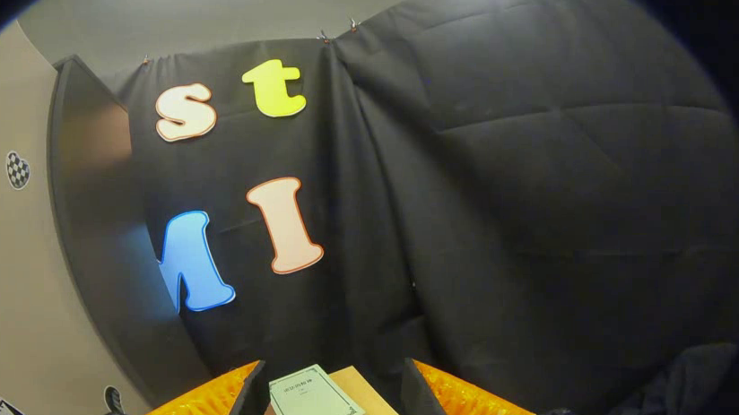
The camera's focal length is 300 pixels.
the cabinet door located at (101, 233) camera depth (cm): 26.5
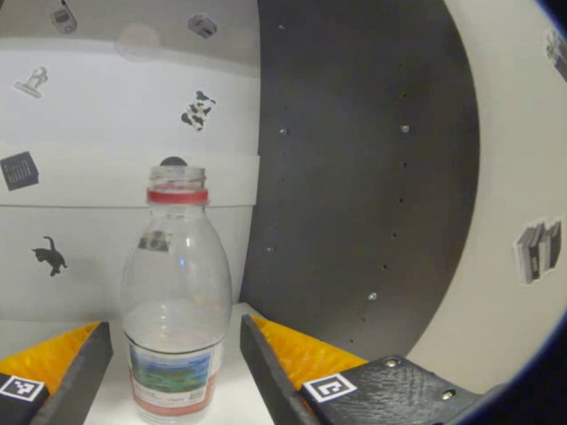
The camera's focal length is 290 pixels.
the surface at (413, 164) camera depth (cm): 22.3
